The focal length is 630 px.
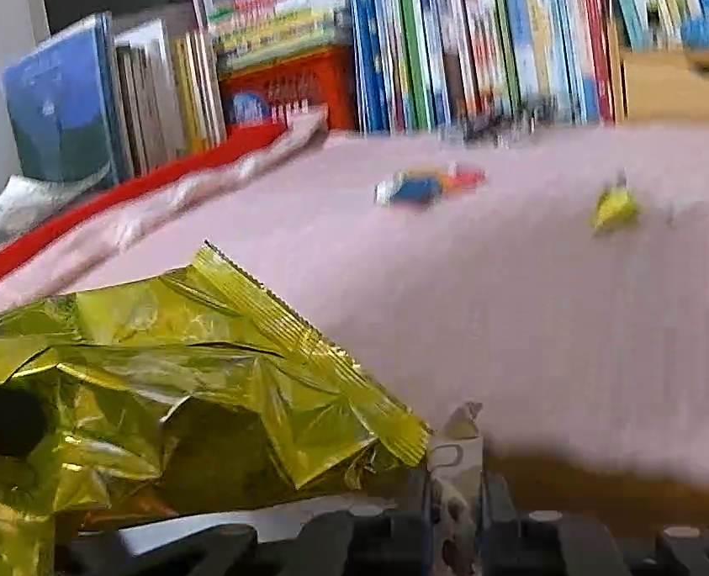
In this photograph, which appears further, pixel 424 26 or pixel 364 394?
pixel 424 26

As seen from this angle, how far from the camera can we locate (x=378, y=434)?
17.3 cm

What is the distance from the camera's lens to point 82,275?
552mm

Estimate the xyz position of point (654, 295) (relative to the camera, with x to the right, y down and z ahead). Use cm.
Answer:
(15.2, 0.2, 29.4)

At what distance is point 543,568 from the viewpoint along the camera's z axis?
0.079m

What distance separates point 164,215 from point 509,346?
0.463 metres

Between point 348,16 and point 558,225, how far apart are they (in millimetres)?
558

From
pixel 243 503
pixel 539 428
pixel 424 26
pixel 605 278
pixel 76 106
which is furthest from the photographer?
pixel 424 26

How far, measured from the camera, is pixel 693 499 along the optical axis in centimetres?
18.4

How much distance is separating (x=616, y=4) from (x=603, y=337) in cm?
59.6

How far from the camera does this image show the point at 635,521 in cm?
19.9

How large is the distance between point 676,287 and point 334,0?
2.249 ft

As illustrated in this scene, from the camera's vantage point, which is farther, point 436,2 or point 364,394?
point 436,2

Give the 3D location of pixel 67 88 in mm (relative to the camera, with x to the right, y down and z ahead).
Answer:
(-374, -256, 718)

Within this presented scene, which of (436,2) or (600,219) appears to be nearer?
(600,219)

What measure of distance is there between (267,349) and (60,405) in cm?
7.0

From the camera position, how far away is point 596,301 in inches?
11.93

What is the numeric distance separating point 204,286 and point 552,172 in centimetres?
38.4

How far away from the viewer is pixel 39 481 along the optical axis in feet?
0.514

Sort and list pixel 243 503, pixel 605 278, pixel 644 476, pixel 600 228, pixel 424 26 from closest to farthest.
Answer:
1. pixel 243 503
2. pixel 644 476
3. pixel 605 278
4. pixel 600 228
5. pixel 424 26

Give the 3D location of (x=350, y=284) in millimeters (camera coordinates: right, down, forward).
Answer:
(-3, -2, 390)

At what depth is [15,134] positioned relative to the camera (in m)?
0.789

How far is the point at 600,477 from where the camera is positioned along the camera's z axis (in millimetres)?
203
